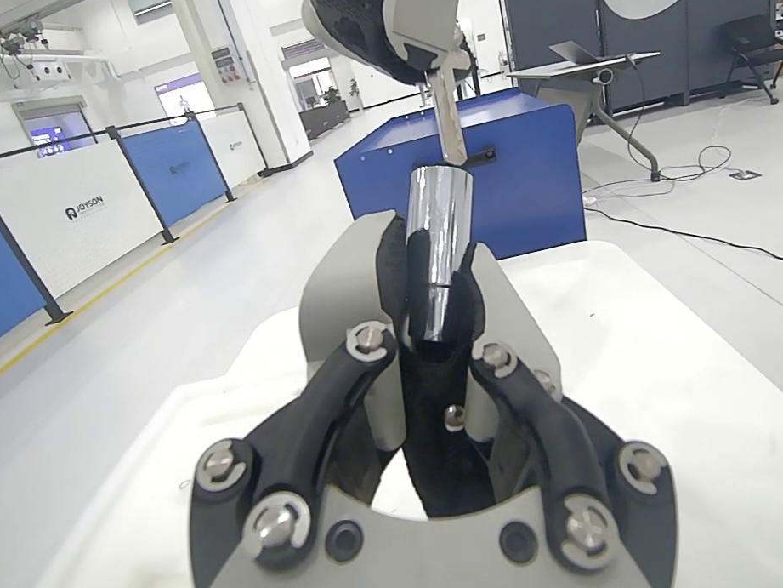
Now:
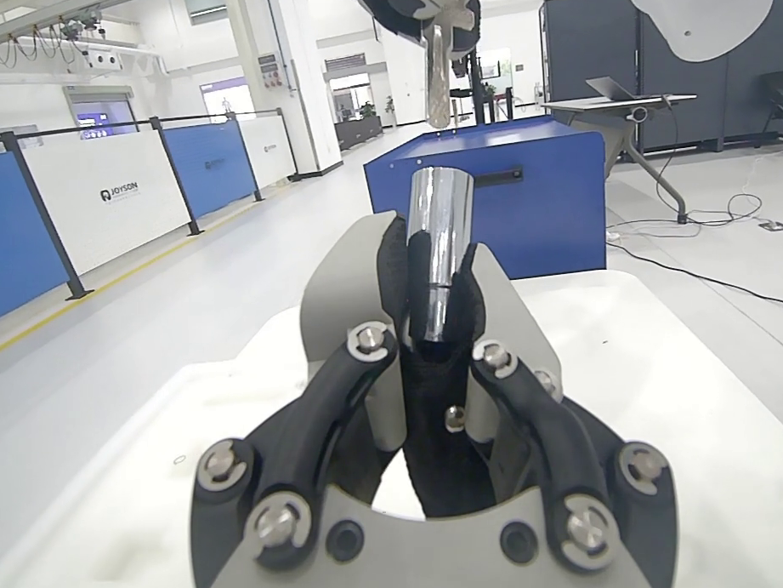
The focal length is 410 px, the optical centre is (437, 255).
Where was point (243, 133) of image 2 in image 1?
[206, 132]
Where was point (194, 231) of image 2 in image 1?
[168, 239]
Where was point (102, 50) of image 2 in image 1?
[47, 61]
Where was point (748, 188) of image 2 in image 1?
[716, 139]
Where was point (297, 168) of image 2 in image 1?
[267, 162]
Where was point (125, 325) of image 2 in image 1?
[110, 344]
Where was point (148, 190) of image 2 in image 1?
[114, 202]
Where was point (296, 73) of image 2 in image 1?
[253, 65]
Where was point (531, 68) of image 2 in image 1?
[493, 37]
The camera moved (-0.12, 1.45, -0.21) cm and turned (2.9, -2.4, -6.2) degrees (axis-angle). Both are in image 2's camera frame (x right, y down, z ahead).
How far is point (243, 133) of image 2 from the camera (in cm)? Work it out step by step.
In image 1: (206, 132)
Lens distortion: small
Corrected for the turn = (206, 132) rotated by (-2.9, 2.4, 6.2) degrees = (244, 134)
Shift in x = 244 − 243 = 1 px, too small to triangulate
Estimated depth ≈ 517.9 cm
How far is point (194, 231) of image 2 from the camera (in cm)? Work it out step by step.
In image 1: (168, 239)
Lens distortion: small
Corrected for the turn = (168, 239) rotated by (-2.9, 2.4, 6.2) degrees = (195, 233)
Shift in y = 233 − 231 = 2 px, too small to triangulate
Estimated depth ≈ 406.6 cm
